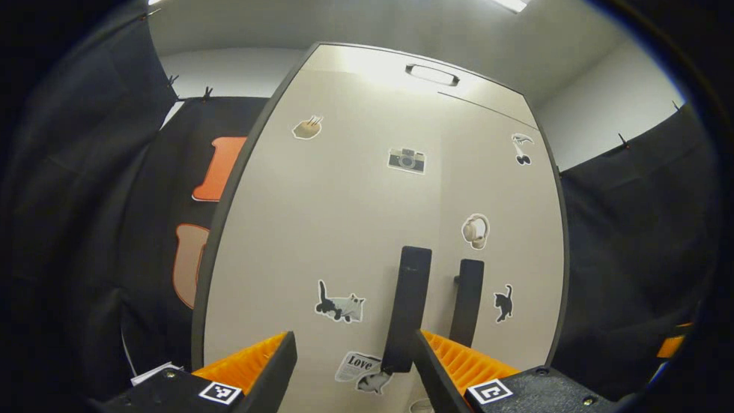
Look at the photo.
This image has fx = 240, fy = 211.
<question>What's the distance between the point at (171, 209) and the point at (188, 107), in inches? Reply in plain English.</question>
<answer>The 3D distance between the point at (171, 209) and the point at (188, 107) comes to 23.1 in.</answer>
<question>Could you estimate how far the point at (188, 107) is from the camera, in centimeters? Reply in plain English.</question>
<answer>Seen from the camera, the point at (188, 107) lies at a depth of 80.1 cm.</answer>
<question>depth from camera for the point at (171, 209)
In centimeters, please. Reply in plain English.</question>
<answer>The estimated depth of the point at (171, 209) from the camera is 64.4 cm.</answer>
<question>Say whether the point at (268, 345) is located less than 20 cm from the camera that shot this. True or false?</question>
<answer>True.</answer>
